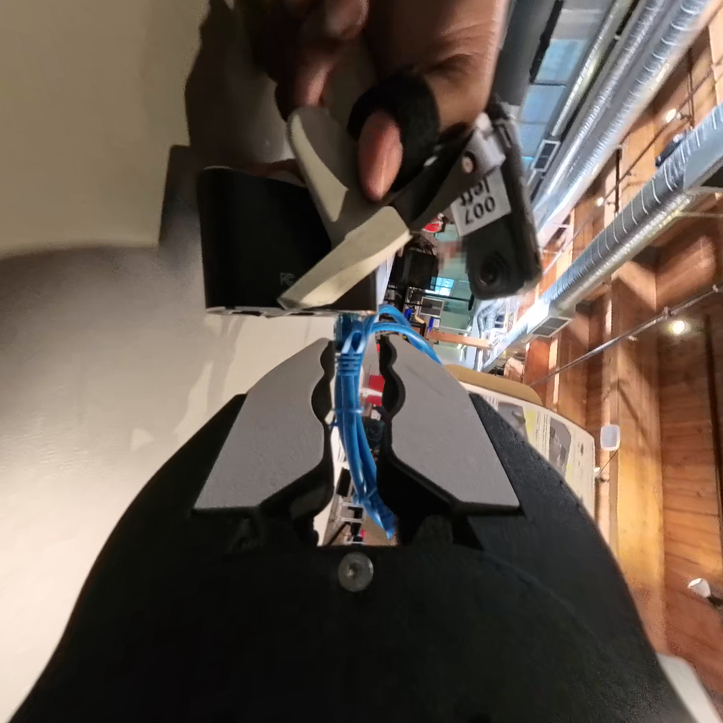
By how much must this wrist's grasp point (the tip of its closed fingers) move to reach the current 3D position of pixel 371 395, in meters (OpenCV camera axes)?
(0.023, 0.086, 0.554)

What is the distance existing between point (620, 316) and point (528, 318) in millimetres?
1409

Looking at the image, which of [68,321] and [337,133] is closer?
[68,321]

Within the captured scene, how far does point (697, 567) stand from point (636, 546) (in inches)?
15.12

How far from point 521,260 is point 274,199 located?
146 millimetres

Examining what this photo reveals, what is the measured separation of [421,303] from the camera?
4.077 m

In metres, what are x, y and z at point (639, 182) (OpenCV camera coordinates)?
(3.440, -2.220, 3.753)

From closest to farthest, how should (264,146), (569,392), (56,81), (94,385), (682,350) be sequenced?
1. (56,81)
2. (94,385)
3. (264,146)
4. (682,350)
5. (569,392)

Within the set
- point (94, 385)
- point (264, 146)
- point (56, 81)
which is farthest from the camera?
point (264, 146)

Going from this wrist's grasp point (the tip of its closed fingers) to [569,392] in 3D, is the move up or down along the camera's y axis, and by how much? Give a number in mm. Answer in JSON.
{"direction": "down", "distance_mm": 462}

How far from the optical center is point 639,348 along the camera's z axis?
3.264 m

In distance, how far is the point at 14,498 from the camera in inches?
3.33

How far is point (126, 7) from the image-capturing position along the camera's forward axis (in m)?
0.087

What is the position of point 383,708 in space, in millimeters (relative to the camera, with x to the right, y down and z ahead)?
(3, 43, 37)

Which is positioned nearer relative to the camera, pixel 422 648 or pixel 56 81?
pixel 422 648

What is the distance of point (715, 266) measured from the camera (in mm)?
2749

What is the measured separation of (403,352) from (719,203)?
3.944 metres

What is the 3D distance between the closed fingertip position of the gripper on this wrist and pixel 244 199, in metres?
0.074

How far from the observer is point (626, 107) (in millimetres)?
3742

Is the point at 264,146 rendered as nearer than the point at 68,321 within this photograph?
No

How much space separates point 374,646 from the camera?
0.138 ft

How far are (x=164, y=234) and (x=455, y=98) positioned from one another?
12.5cm

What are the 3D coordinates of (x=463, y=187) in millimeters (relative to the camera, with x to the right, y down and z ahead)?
(41, -70, 122)

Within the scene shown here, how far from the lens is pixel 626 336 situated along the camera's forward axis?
2856 mm

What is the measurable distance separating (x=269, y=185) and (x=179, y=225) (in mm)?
39

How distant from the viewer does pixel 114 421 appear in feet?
0.359

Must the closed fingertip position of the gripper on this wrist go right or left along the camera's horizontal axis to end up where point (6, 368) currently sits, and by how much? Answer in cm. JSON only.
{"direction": "left", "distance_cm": 9.0}
